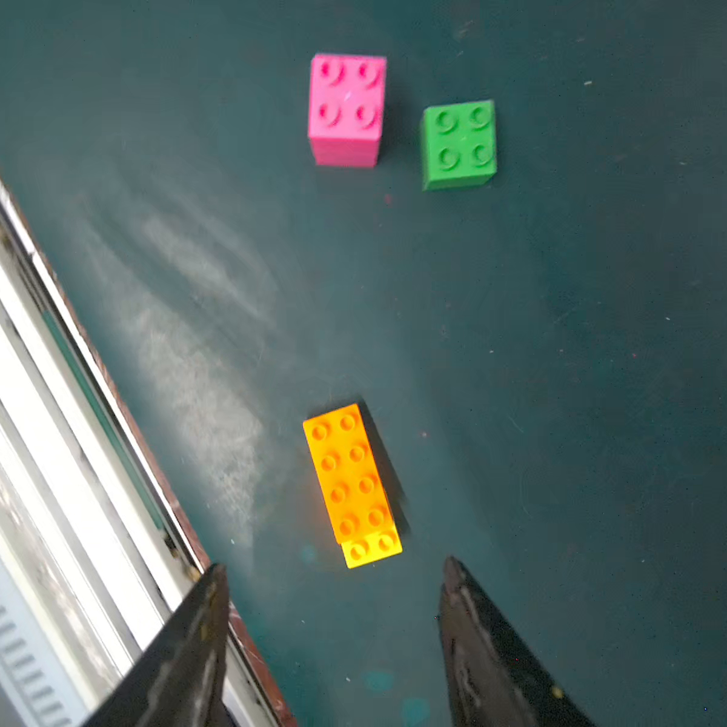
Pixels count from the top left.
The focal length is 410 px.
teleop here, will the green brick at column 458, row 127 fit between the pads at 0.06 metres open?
yes
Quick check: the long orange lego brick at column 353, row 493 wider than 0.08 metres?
no
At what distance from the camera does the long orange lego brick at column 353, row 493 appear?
approx. 0.220 metres
